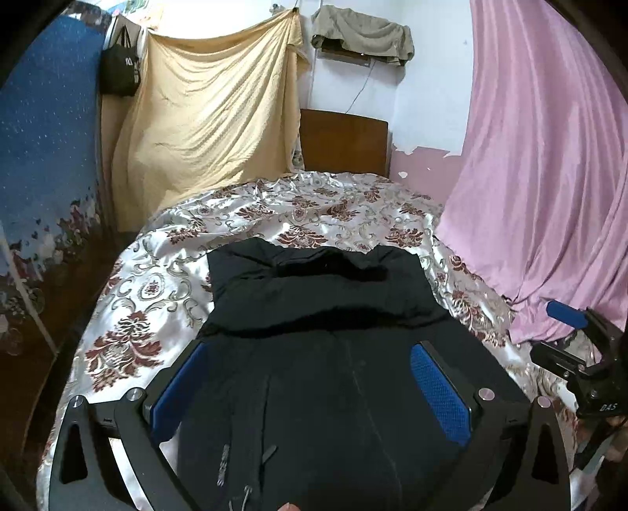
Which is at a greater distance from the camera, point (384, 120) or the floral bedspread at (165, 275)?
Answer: point (384, 120)
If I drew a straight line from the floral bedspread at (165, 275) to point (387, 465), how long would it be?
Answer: around 53.4 cm
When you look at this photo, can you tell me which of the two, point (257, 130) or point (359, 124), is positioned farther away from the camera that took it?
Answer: point (359, 124)
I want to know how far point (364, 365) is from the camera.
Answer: around 35.3 cm
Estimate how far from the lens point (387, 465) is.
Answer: around 21.4 cm
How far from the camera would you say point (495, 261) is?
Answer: around 66.3 cm
